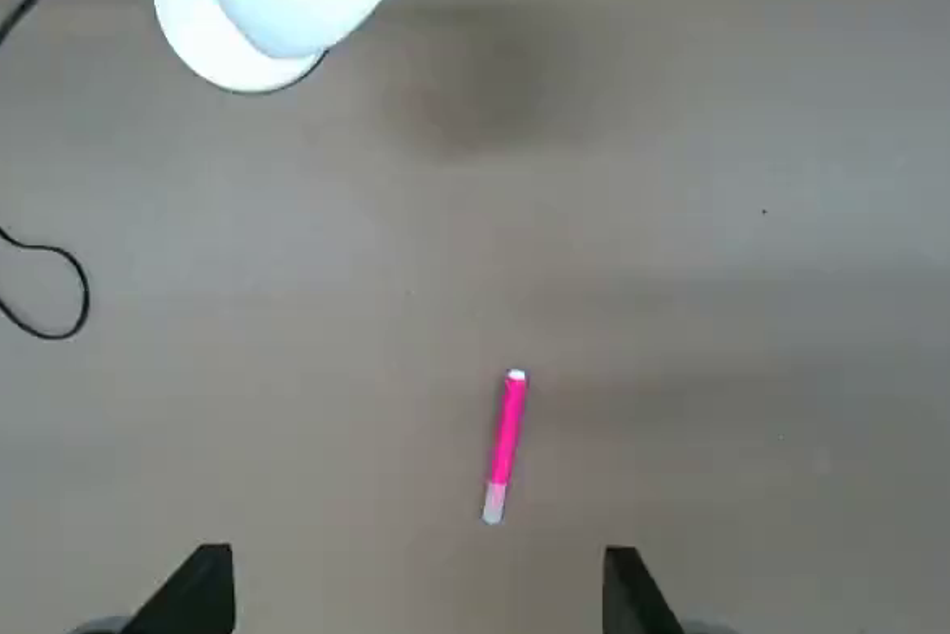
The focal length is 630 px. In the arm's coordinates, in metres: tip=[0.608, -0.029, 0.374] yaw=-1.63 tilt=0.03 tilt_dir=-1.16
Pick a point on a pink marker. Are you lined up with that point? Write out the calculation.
Pink marker: at (515, 384)
Spot straight below the gripper: (440, 362)
Gap right in the picture ~ 0.062 m
Gap up in the picture ~ -0.016 m
Picture right, in the arm's axes = (cos(yaw), sin(yaw)) = (cos(-1.63), sin(-1.63)) = (-0.059, -0.998)
Picture up, in the arm's axes = (-sin(yaw), cos(yaw)) = (0.998, -0.059)
Move = gap right * picture right + gap up * picture up = 0.062 * (-0.059, -0.998) + (-0.016) * (0.998, -0.059) = (-0.020, -0.061) m
New position = tip + move = (0.608, -0.029) + (-0.020, -0.061) = (0.588, -0.090) m
Length of the move = sqrt((-0.020)**2 + (-0.061)**2) = 0.064 m
Lined up (within 0.02 m)? 0.064 >= 0.02, so no
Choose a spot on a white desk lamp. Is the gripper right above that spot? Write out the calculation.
White desk lamp: at (252, 26)
Spot straight below the gripper: (440, 362)
Gap right in the picture ~ -0.069 m
Gap up in the picture ~ 0.168 m
Picture right, in the arm's axes = (cos(yaw), sin(yaw)) = (cos(-1.63), sin(-1.63)) = (-0.059, -0.998)
Picture up, in the arm's axes = (-sin(yaw), cos(yaw)) = (0.998, -0.059)
Move = gap right * picture right + gap up * picture up = -0.069 * (-0.059, -0.998) + 0.168 * (0.998, -0.059) = (0.172, 0.059) m
New position = tip + move = (0.608, -0.029) + (0.172, 0.059) = (0.780, 0.030) m
Length of the move = sqrt(0.172**2 + 0.059**2) = 0.182 m
Lined up (within 0.02 m)? 0.182 >= 0.02, so no
